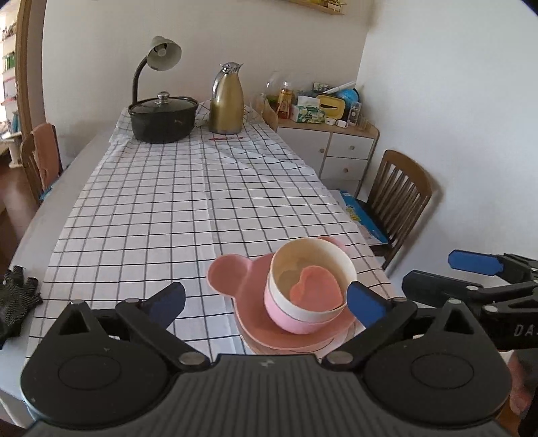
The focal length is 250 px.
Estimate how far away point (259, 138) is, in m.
0.948
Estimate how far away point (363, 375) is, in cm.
5.2
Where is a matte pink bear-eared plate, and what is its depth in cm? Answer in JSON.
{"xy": [232, 277], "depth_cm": 35.9}
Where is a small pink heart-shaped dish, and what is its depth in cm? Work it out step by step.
Pixel: (314, 287)
Endpoints: (298, 279), (341, 306)
Size in pixels = √((341 - 298)² + (306 - 279)²) = 51 px
Real size ≈ 6.7 cm
Depth = focal length · real size / size in pixels = 250 · 6.7 / 51 = 32.8 cm
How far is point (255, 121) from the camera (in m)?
1.112
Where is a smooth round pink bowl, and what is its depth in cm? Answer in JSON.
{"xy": [276, 311], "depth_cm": 30.1}
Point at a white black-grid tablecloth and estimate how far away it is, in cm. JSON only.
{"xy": [175, 202], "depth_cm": 56.1}
